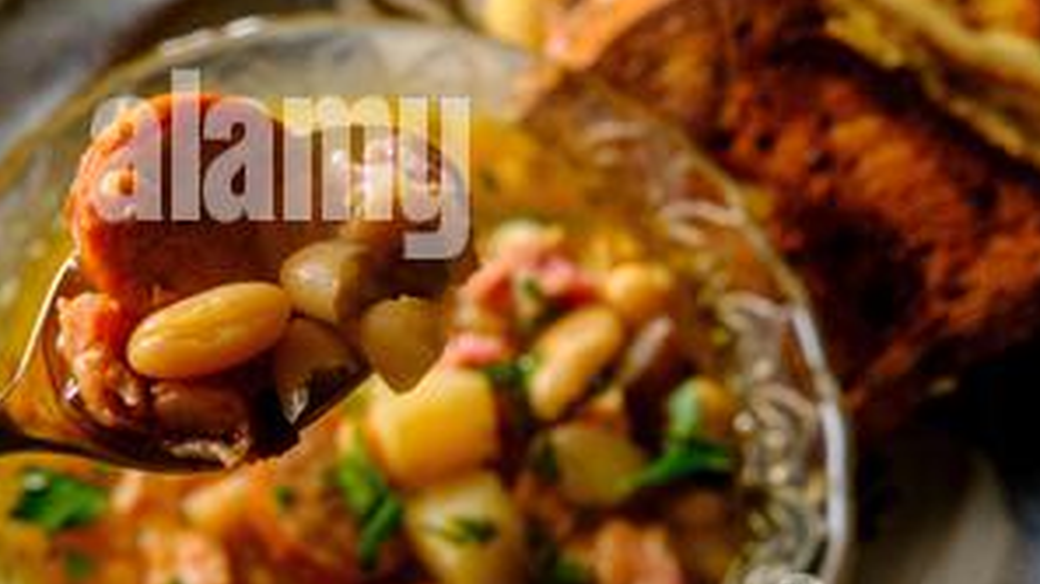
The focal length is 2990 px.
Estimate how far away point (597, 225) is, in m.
0.497
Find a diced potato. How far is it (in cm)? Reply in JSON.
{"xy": [470, 540], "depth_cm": 46.4}
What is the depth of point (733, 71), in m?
0.486
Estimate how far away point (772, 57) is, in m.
0.482
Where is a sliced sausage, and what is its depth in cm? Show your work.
Position in the image: (148, 204)
Endpoints: (152, 99), (166, 302)
Size in pixels = sqrt((166 - 152)**2 + (302 - 99)**2) = 203 px
Real size ~ 2.3 cm
Distance = focal length * real size / size in pixels = 2990 * 2.3 / 203 = 33.9 cm
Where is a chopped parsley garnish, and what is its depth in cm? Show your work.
Position in the image: (369, 505)
Endpoints: (351, 449), (376, 564)
Size in pixels = sqrt((376 - 351)**2 + (564 - 449)**2) = 118 px
Real size ~ 1.8 cm
Distance = focal length * real size / size in pixels = 2990 * 1.8 / 118 = 45.6 cm
